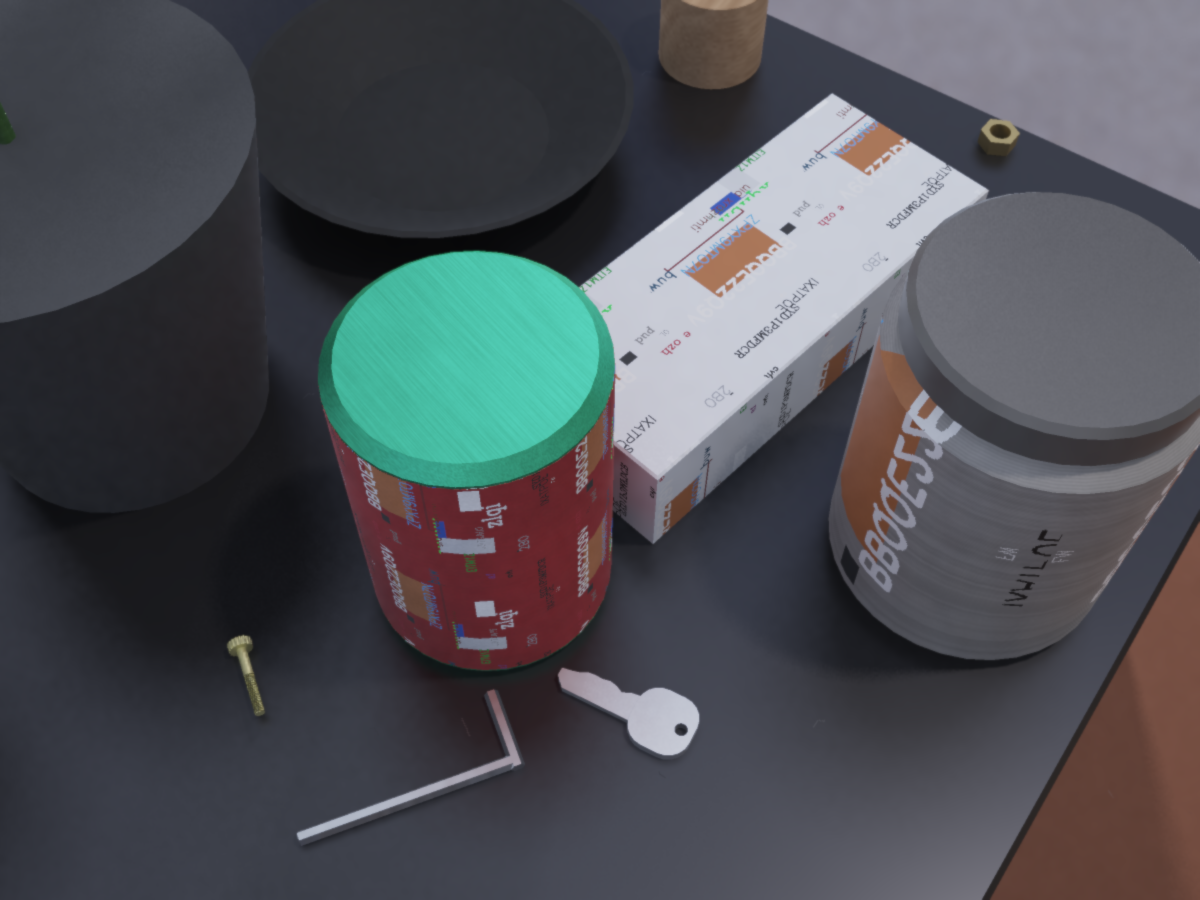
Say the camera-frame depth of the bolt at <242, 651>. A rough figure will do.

About 16 in

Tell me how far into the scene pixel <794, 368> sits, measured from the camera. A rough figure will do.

About 17 in

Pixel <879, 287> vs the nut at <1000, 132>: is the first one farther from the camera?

No

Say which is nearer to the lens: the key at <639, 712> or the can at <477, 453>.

The can

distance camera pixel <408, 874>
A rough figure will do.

About 15 in

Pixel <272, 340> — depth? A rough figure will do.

About 19 in

